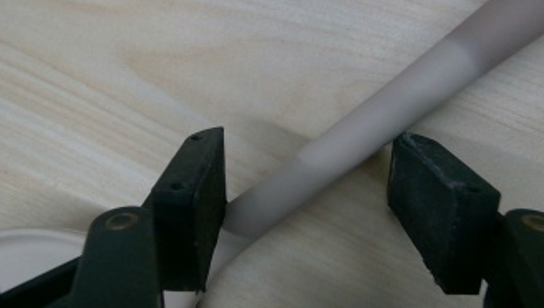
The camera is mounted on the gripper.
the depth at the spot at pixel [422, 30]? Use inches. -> 4.4 inches
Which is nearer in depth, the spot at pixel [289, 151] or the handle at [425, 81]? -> the handle at [425, 81]
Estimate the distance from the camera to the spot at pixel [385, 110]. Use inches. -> 3.5 inches
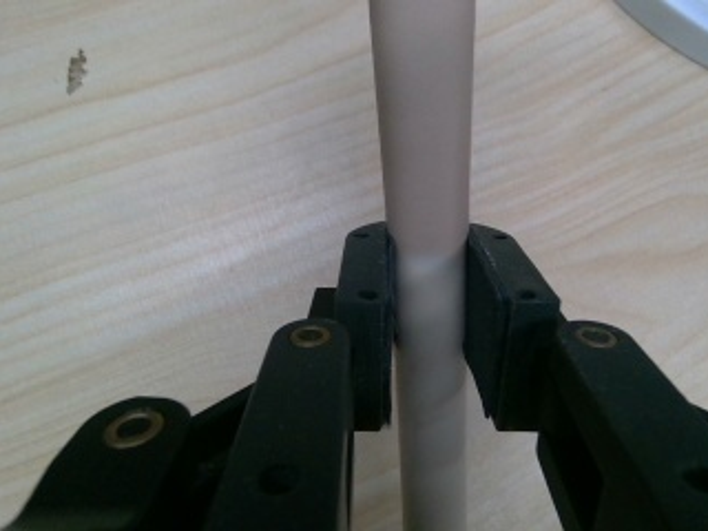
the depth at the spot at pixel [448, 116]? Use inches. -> 3.2 inches
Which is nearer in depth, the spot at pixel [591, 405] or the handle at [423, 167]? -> the spot at pixel [591, 405]
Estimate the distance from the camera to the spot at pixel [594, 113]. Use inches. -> 6.0 inches
